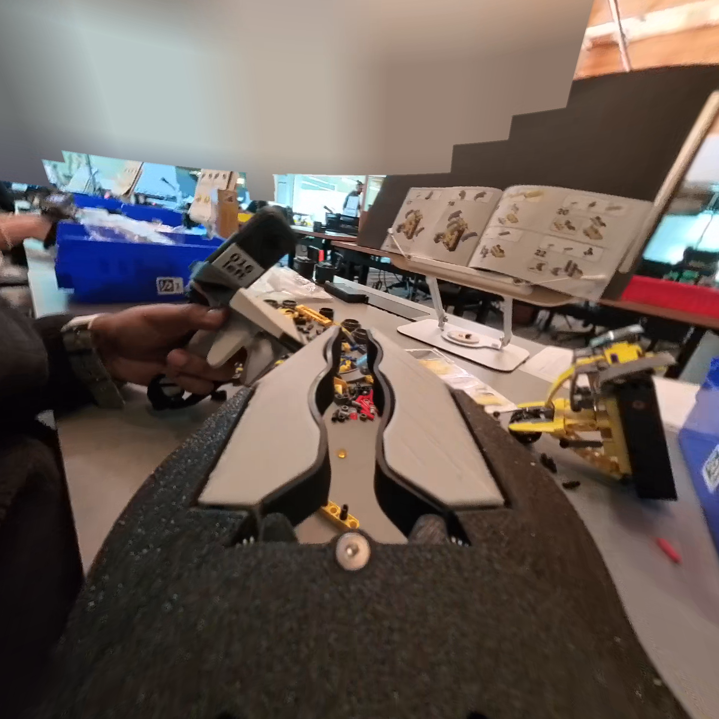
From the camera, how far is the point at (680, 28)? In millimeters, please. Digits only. 3436
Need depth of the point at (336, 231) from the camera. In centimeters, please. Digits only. 331.8
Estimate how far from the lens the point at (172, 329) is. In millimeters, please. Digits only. 245
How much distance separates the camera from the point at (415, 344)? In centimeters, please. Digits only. 54.6
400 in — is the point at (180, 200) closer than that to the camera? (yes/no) Yes.
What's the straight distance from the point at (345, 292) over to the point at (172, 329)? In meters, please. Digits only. 0.537
